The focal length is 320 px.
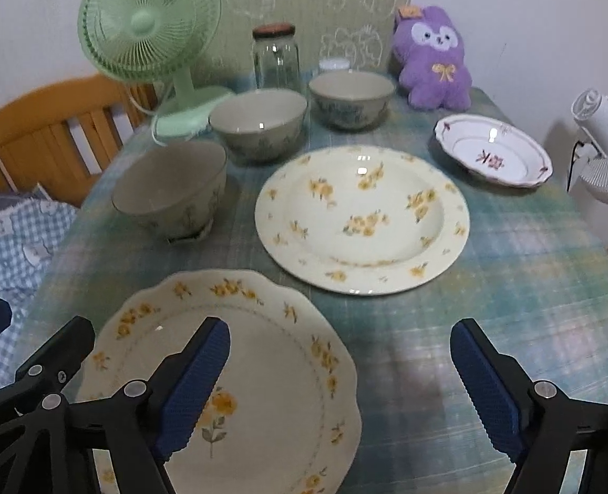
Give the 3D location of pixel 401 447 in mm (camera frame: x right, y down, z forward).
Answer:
(65, 143, 190)

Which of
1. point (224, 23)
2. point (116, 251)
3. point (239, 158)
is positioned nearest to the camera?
point (116, 251)

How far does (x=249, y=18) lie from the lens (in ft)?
1.700

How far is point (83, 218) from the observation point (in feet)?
1.246

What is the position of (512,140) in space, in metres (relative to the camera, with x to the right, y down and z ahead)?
(0.315, -0.162, 0.400)

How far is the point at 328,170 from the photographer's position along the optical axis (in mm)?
361

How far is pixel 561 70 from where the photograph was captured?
0.511m

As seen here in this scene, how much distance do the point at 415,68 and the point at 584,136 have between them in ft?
1.966

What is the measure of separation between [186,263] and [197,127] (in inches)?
11.16

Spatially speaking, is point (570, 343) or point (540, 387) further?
point (570, 343)

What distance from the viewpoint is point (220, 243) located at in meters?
0.330

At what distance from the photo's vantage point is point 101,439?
6.1 centimetres

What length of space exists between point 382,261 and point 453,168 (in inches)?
7.95

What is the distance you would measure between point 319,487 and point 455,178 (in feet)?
1.204

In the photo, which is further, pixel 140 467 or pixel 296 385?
pixel 296 385

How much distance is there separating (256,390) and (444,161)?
0.361 metres

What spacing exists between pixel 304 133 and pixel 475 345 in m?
0.428

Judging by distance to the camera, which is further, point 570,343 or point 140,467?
point 570,343

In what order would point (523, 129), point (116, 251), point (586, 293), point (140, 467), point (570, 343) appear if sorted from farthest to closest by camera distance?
point (523, 129), point (116, 251), point (586, 293), point (570, 343), point (140, 467)

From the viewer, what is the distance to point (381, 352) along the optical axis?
0.241 meters

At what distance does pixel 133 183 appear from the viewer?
0.314 meters

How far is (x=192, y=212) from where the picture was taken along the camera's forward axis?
279 millimetres

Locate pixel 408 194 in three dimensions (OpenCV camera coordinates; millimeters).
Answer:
(114, -58, 338)
